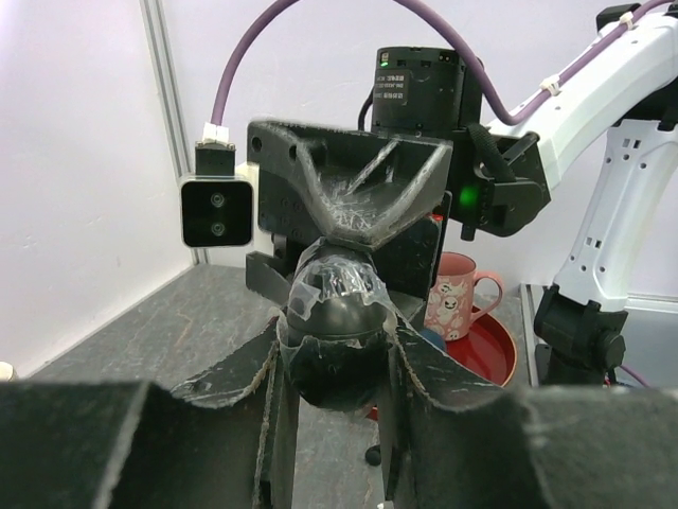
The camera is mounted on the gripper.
how far away is pixel x=228, y=150 from the camera in this shot
(in cm) Tell me briefly.
Around 24.3 cm.
how far away is pixel x=565, y=58 from the camera in this shot
(in cm) Tell me briefly.
Around 64.0 cm.
how far away is pixel x=249, y=216 from the camera in this shot
(in cm) Tell me briefly.
Around 25.3 cm.
how far away is pixel x=174, y=124 from the camera in this shot
(in cm) Tell me briefly.
Around 88.1 cm.
how far away is pixel x=41, y=281 from the camera in this shot
(in cm) Tell me briefly.
Around 65.6 cm.
